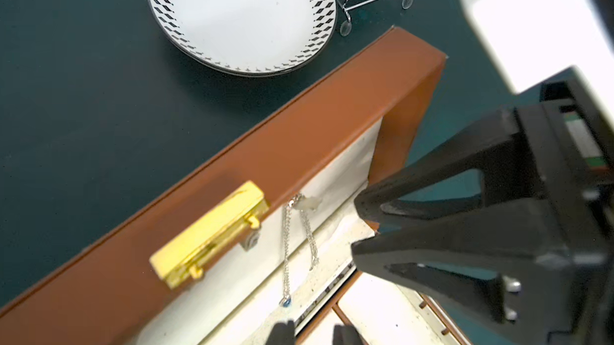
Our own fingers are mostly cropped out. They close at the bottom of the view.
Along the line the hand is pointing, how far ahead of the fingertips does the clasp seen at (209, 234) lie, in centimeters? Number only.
0.9
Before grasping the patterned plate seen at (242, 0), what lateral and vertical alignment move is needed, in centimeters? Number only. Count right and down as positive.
-8.8, -6.0
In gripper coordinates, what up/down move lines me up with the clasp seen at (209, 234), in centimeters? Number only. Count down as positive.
-2.9
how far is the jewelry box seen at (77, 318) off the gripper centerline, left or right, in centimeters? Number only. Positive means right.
-6.0
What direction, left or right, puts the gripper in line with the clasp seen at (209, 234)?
left
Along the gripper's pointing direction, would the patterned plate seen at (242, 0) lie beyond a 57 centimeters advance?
No.
